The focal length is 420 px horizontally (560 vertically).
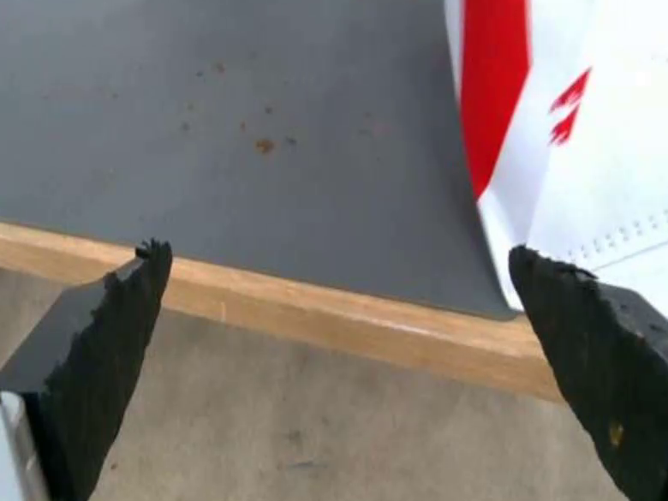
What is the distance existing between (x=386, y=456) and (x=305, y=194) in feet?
2.534

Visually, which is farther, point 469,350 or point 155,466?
point 155,466

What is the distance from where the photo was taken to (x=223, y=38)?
424mm

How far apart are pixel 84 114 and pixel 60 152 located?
0.041 metres

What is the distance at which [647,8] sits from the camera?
0.164 metres

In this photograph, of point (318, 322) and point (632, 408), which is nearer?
point (632, 408)

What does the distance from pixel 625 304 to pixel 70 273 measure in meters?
0.293

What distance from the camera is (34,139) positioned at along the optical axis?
317mm

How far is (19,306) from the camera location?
1.182m

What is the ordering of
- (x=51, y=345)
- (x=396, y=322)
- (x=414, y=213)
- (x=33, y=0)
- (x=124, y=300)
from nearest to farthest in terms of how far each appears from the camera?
(x=51, y=345) < (x=124, y=300) < (x=396, y=322) < (x=414, y=213) < (x=33, y=0)

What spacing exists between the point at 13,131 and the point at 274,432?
75.8cm

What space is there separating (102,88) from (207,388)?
75.0cm

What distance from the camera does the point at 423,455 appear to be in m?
0.960

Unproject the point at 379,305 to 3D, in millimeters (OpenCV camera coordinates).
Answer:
(26, 24, 244)

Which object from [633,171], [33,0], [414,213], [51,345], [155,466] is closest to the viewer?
[51,345]

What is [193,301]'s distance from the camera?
10.03 inches

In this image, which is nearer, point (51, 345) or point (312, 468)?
point (51, 345)

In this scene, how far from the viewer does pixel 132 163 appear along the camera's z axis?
1.005 feet

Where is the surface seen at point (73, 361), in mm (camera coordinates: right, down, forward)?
(-53, 17, 81)

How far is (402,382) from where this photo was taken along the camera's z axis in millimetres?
1064

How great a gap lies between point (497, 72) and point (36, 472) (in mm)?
210

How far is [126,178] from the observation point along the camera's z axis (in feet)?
0.971

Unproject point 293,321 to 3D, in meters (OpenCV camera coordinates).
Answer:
(-0.024, 0.031, 0.247)
